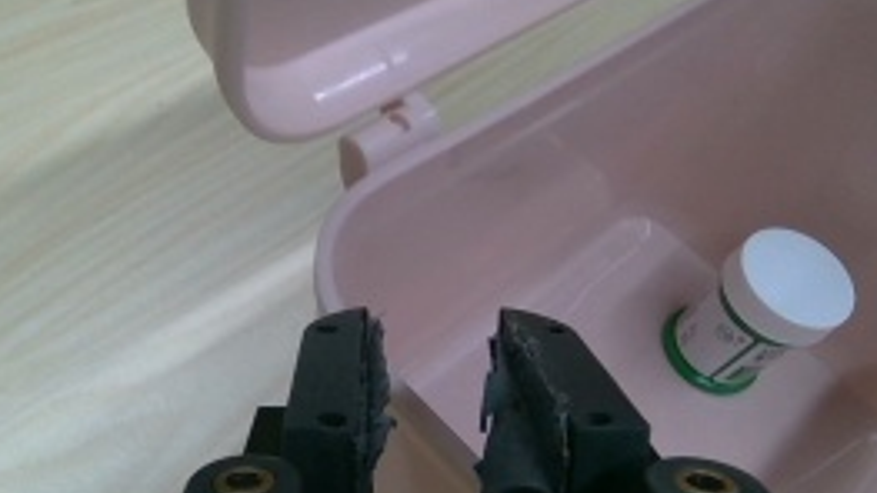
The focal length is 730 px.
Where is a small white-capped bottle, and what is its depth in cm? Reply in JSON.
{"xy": [778, 304], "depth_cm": 23.1}
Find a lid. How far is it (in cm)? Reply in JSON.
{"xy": [335, 18], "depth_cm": 14.3}
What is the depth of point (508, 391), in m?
0.10
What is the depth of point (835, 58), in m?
0.23
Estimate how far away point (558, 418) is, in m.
0.08
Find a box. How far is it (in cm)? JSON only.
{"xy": [828, 108], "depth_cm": 24.1}
